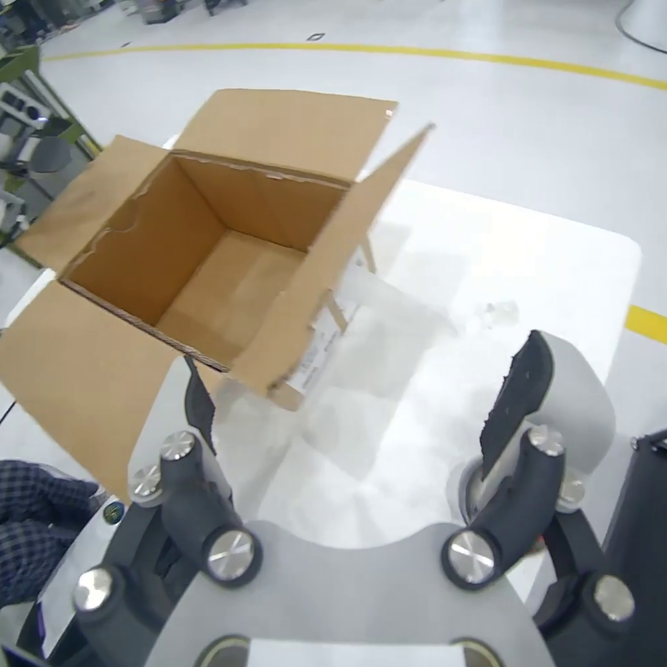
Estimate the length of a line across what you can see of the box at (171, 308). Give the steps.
Physical size ≈ 47.5 cm
Edges: (54, 438), (361, 98)
Apparent size = √((361 - 54)² + (438 - 98)²) = 458 px
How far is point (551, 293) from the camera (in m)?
0.415
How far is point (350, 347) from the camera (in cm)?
44.0
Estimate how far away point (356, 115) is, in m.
0.364
